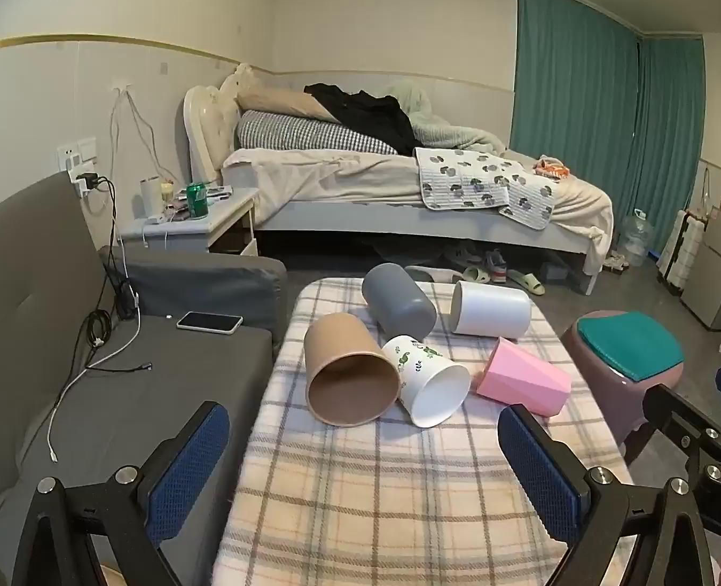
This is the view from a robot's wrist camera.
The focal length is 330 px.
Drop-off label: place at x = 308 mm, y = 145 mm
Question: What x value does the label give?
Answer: 308 mm

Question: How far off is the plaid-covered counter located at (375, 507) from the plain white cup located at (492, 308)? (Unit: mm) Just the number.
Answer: 281

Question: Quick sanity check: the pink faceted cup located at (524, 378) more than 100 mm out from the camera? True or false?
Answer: True.

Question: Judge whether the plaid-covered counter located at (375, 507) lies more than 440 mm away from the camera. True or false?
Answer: False.

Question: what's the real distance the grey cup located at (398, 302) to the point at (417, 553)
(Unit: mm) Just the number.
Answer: 278

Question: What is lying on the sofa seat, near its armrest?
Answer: A mobile phone

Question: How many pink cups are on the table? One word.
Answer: One

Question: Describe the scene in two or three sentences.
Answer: Several cups lie on their sides on a table with a checked cloth, with black gripper jaws at the near edge. A dark sofa is on the left and a stool is on the right. Behind them is an untidy bed, with green curtains in the corner of the room.

